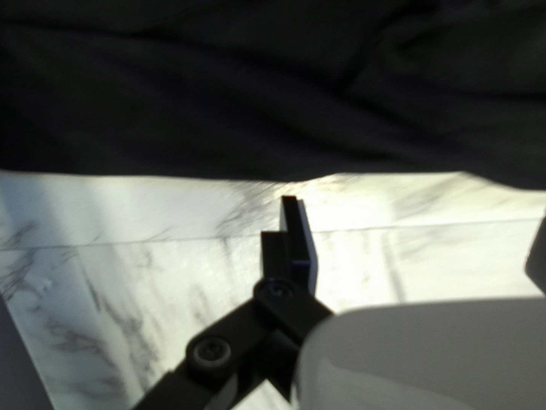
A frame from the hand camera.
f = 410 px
Which is farther from the spot the photo was taken from, the t-shirt located at (x=222, y=106) or the point at (x=382, y=65)?
a) the point at (x=382, y=65)
b) the t-shirt located at (x=222, y=106)

b

How far from the camera would you say the point at (x=335, y=23) is?
a) 9.2 inches
b) 30.5 inches
c) 5.1 inches
d) 16.8 inches

a

Range to the point at (x=415, y=356)?
a) 2.7 inches
b) 1.4 inches

a

What's the z-distance of the point at (x=545, y=142) from the camera?
a) 2.7 inches
b) 8.4 inches
c) 1.5 inches
d) 4.7 inches

b

Quick one: depth of the point at (x=296, y=184)?
a) 16.7 inches
b) 11.1 inches

b

Report the point-to-point distance between the point at (x=415, y=356) and the t-shirt located at (x=222, y=106).
a) 5.5 inches
b) 8.9 inches

b

